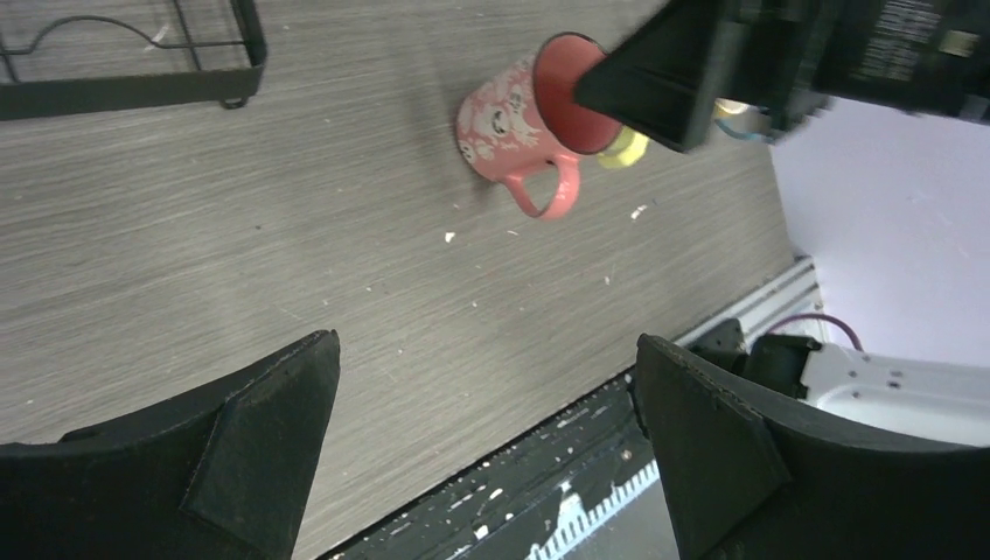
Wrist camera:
the black dish rack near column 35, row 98 lateral side relative to the gripper: Left
approach-axis distance from the fingertips to the black dish rack: 14.9 cm
